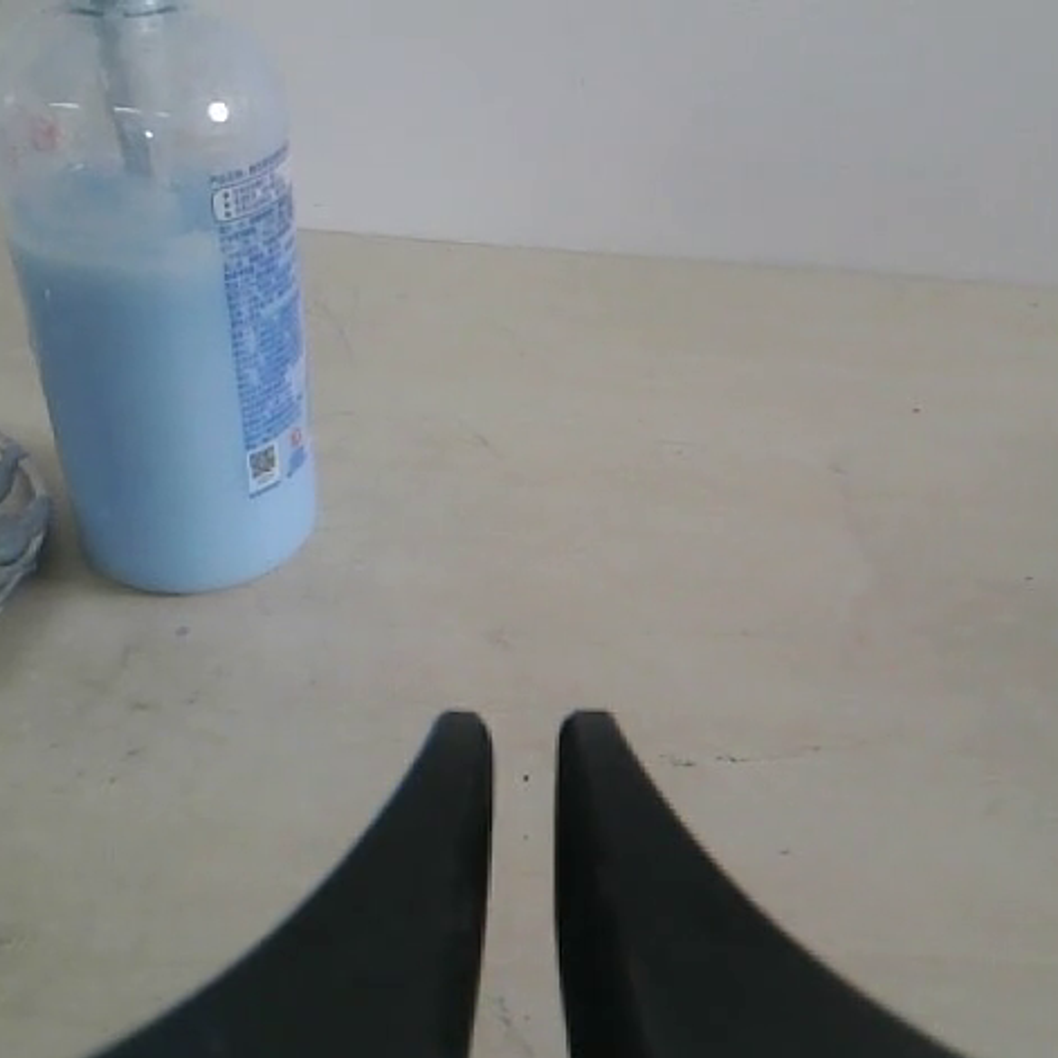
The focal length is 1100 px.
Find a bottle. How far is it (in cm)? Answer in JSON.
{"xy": [135, 111], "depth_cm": 29.5}
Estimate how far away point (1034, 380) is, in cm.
54.8
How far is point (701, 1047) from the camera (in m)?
0.062
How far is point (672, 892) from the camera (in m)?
0.082
